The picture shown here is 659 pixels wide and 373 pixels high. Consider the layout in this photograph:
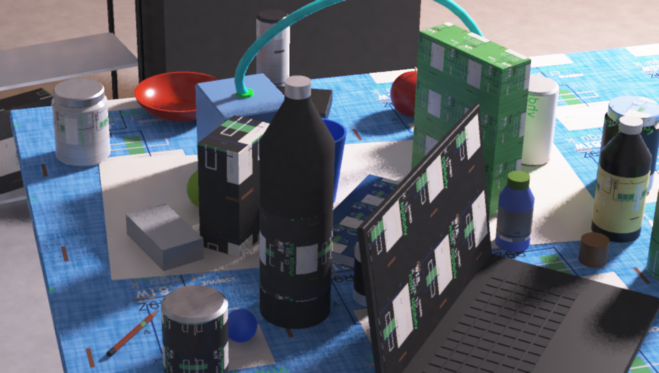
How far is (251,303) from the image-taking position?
1.747 m

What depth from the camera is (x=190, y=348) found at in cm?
153.7

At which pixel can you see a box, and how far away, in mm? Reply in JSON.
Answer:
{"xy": [230, 186], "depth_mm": 1792}

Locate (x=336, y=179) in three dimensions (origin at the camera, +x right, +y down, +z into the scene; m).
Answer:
(0.010, -0.009, 1.949)

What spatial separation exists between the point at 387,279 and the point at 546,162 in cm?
62.2

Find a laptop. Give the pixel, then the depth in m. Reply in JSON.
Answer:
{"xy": [476, 291], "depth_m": 1.762}

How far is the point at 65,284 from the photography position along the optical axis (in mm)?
1775

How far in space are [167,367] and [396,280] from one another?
275mm

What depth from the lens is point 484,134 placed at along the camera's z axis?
190.2 centimetres

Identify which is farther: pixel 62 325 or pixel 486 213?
pixel 486 213

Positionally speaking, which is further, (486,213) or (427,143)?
(427,143)

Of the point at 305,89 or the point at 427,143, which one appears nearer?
the point at 305,89

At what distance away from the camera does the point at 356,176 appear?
2042 millimetres

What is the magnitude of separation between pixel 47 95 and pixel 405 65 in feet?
2.883

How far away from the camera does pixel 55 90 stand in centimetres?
201.6

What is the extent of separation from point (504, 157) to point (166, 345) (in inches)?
23.45

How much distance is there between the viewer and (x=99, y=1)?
4.589 meters

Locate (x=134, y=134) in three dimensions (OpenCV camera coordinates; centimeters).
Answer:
(-30.0, -7.9, 214.6)

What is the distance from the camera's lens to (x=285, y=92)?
5.212ft
